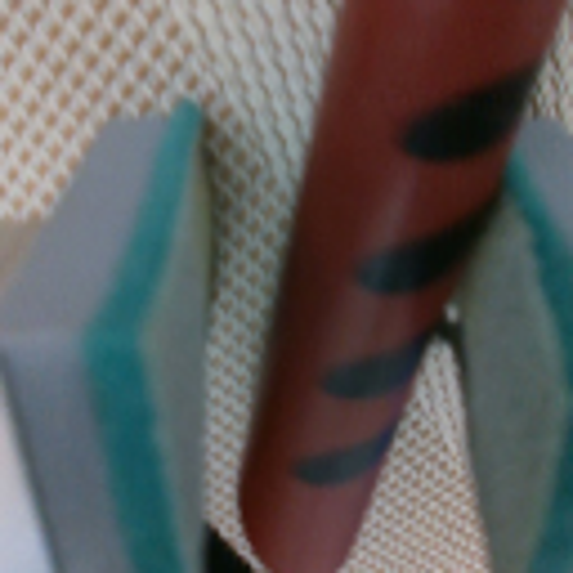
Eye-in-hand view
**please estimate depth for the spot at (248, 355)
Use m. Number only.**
0.113

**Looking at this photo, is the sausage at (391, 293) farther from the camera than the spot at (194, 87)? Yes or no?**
no

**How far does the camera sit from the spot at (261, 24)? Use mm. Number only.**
86

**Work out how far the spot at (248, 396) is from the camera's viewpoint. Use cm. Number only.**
11.7

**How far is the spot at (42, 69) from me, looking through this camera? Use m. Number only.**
0.087

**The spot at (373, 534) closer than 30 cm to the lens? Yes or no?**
yes

